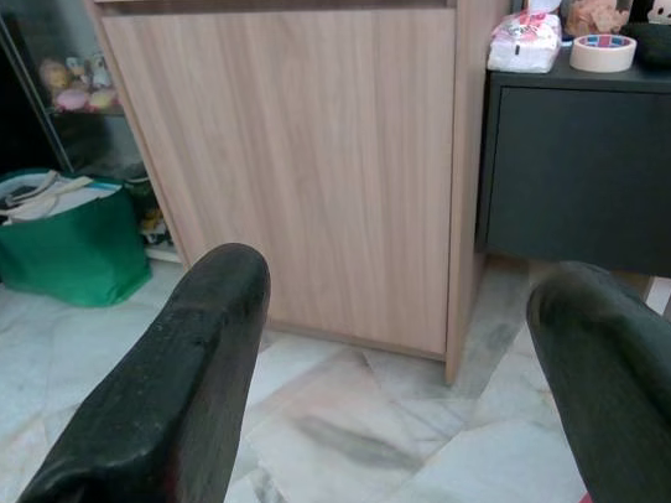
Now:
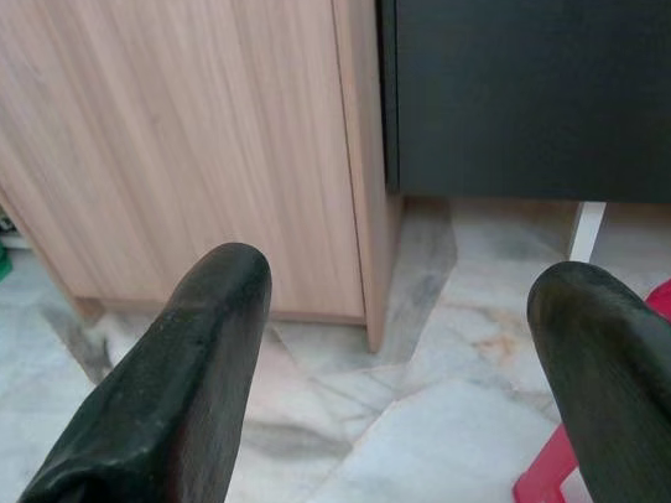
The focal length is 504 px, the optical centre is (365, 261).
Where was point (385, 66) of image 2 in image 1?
[486, 149]
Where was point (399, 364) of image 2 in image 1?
[470, 399]
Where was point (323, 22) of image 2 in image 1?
[445, 126]
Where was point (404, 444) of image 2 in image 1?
[468, 468]
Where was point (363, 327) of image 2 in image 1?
[442, 363]
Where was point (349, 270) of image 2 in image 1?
[437, 314]
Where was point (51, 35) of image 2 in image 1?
[238, 116]
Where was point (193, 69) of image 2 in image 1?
[339, 149]
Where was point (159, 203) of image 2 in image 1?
[291, 243]
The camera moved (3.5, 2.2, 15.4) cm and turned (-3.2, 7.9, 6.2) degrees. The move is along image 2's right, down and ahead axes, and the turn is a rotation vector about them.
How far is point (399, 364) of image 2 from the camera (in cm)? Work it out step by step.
Match in image 1: (470, 399)
Lens distortion: small
Corrected for the turn = (470, 399) rotated by (3.2, -7.9, -6.2) degrees = (411, 359)
Shift in x = 411 - 399 = 12 px
Pixels from centre = 411 - 365 = 46 px
Depth = (focal length × move right - pixels from centre × move ahead) / shift = (504 × 3.5 - 46 × 15.4) / 12 = (1764 - 708.4) / 12 = 1055.6 / 12 = 88.0 cm
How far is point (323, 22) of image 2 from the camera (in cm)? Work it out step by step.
Match in image 1: (445, 126)
Lens distortion: small
Corrected for the turn = (445, 126) rotated by (3.2, -7.9, -6.2) degrees = (359, 93)
Shift in y = 93 - 22 = 71 px
Pixels from centre = 93 - 261 = -168 px
Depth = (focal length × move down - pixels from centre × move ahead) / shift = (504 × 2.2 - (-168) × 15.4) / 71 = (1108.8 - (-2587.2)) / 71 = 3696 / 71 = 52.1 cm
